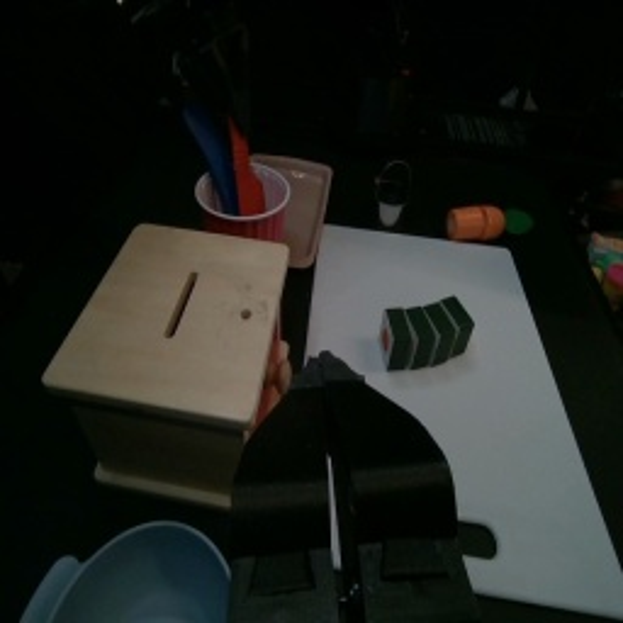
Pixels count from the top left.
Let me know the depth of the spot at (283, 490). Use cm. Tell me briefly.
Roughly 7.4 centimetres.
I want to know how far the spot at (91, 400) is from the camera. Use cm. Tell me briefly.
It's about 25.8 centimetres away.
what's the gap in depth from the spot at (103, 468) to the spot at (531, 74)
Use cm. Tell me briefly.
Roughly 43.1 centimetres.
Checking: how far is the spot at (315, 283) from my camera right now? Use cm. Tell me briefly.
Somewhere near 49.0 centimetres.
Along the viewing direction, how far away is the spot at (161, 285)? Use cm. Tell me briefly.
Close to 31.9 centimetres.
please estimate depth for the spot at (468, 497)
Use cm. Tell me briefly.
Somewhere near 7.1 centimetres.
